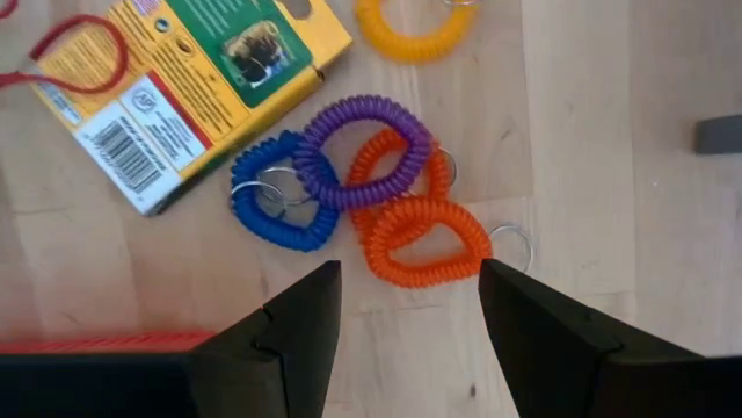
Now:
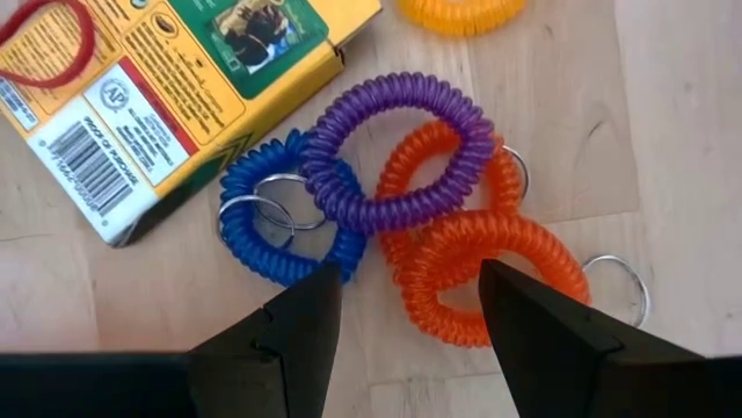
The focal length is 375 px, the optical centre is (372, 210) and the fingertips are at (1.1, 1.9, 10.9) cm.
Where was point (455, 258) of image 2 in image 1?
[402, 228]
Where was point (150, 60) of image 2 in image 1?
[172, 74]
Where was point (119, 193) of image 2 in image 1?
[151, 176]
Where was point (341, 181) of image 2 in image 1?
[321, 171]
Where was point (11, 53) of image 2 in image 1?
[55, 63]
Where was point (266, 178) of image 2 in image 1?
[265, 168]
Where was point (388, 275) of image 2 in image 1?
[354, 238]
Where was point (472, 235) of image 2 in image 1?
[413, 213]
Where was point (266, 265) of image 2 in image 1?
[266, 231]
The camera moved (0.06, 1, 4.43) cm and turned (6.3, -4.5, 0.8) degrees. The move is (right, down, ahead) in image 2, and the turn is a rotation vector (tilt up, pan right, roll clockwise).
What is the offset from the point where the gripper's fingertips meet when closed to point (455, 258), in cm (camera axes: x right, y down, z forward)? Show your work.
In image 1: (402, 228)
Lens distortion: small
Corrected for the turn = (402, 228) rotated by (-6.3, 4.5, -0.8) degrees = (433, 269)
Shift in x = 433 - 455 = -22 px
Pixels from centre = 433 - 372 = 61 px
Depth = (focal length * move right - pixels from centre * move ahead) / shift = (375 * 0.06 - 61 * 4.43) / (-22) = (22.5 - 270.23) / (-22) = -247.73 / (-22) = 11.3 cm
Right of the camera = (x - centre x) * depth / focal length = (455 - 372) * 11.3 / 375 = 2.5 cm
Down from the camera = (y - centre y) * depth / focal length = (258 - 210) * 11.3 / 375 = 1.4 cm
Offset = (right, down, depth) - fingertips = (2.5, 1.4, 11.3) - (1.1, 1.9, 10.9) = (1.4, -0.5, 0.4) cm
Would closing now pinch that exact spot? maybe
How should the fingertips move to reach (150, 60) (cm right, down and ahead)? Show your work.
In image 1: (172, 74)
Lens distortion: small
Corrected for the turn = (172, 74) rotated by (-6.3, 4.5, -0.8) degrees = (212, 125)
Shift in y = 125 - 60 = 65 px
Pixels from centre = 125 - 210 = -85 px
Depth = (focal length * move down - pixels from centre * move ahead) / shift = (375 * 1 - (-85) * 4.43) / 65 = (375 - (-376.55)) / 65 = 751.55 / 65 = 11.6 cm
Right of the camera = (x - centre x) * depth / focal length = (150 - 372) * 11.6 / 375 = -6.9 cm
Down from the camera = (y - centre y) * depth / focal length = (60 - 210) * 11.6 / 375 = -4.6 cm
Offset = (right, down, depth) - fingertips = (-6.9, -4.6, 11.6) - (1.1, 1.9, 10.9) = (-8.0, -6.5, 0.7) cm
Would closing now pinch that exact spot? no
